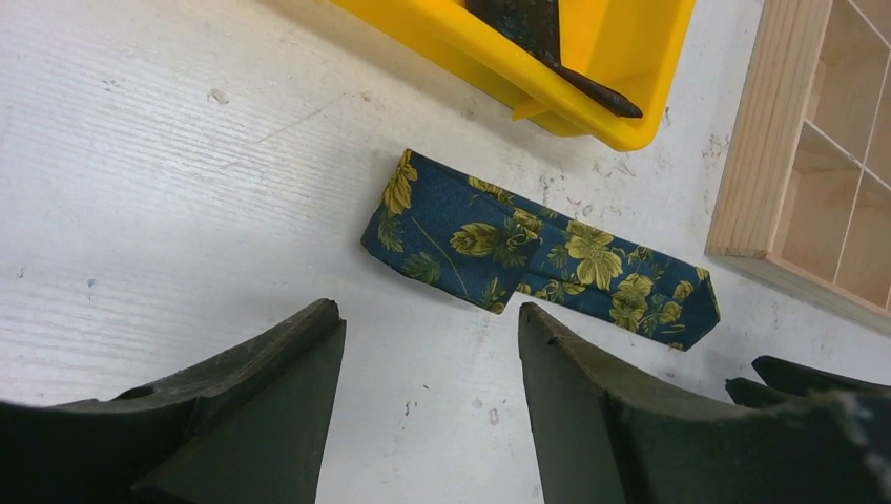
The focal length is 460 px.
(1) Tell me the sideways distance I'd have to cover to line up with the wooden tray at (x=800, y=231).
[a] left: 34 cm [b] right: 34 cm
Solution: b
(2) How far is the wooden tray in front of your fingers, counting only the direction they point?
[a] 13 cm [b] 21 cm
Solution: b
